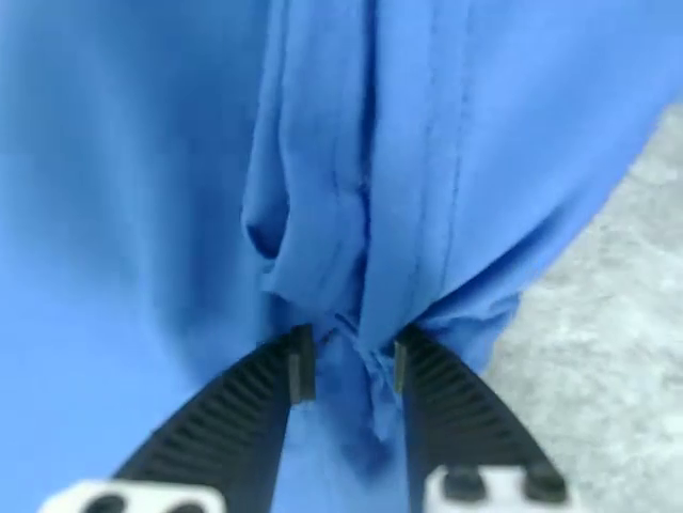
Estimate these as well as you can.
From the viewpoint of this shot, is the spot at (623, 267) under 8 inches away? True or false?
true

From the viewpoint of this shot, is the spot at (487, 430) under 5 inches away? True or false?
true

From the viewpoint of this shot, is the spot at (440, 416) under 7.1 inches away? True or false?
true

